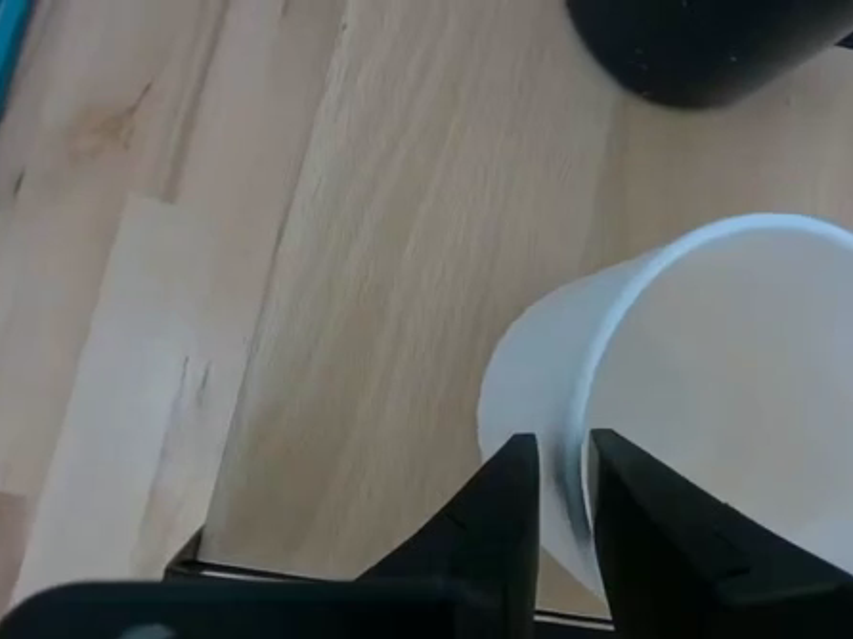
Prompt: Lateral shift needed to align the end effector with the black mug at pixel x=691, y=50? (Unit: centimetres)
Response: 4.2 centimetres to the right, approximately.

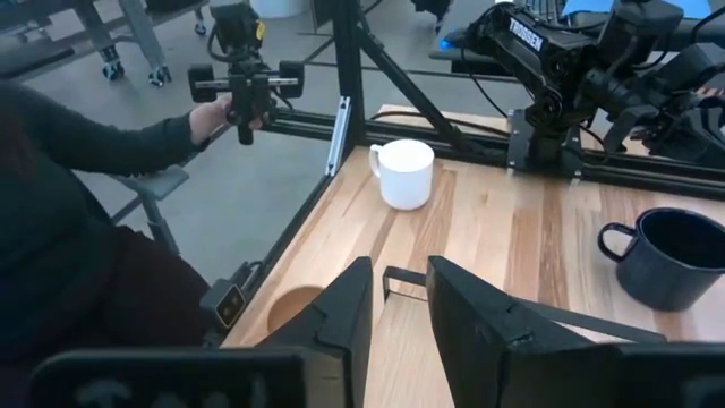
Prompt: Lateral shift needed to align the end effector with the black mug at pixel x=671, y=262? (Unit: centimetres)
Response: 33.1 centimetres to the right, approximately.

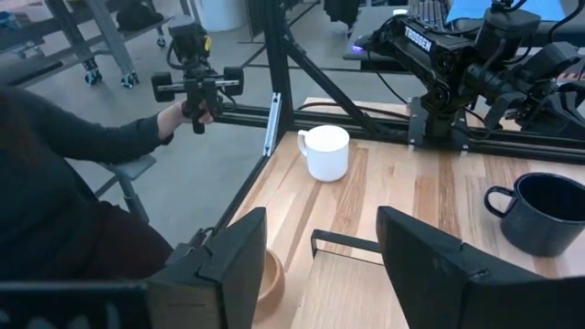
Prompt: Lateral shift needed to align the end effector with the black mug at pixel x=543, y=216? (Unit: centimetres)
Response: 33.2 centimetres to the right, approximately.

